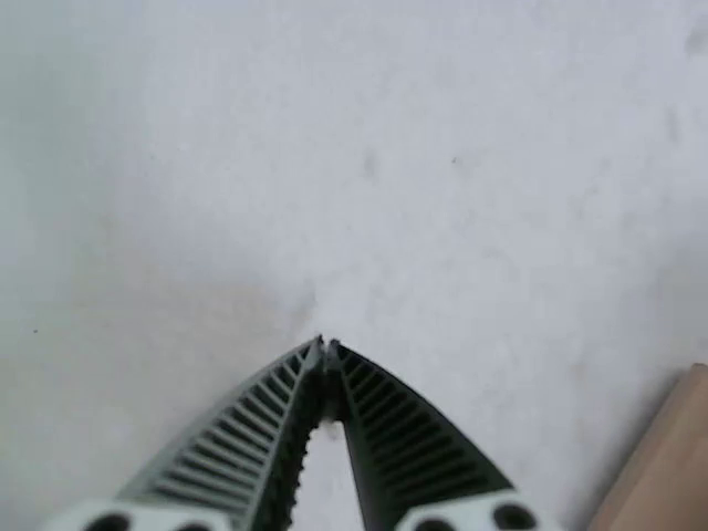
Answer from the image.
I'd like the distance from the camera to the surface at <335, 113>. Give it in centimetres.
15.3 centimetres

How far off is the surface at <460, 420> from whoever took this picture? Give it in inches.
5.9 inches

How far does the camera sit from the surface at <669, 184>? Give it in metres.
0.150 metres

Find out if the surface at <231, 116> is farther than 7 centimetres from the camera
Yes

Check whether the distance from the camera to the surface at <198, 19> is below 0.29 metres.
Yes

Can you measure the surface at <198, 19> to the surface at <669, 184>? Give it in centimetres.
15.0 centimetres

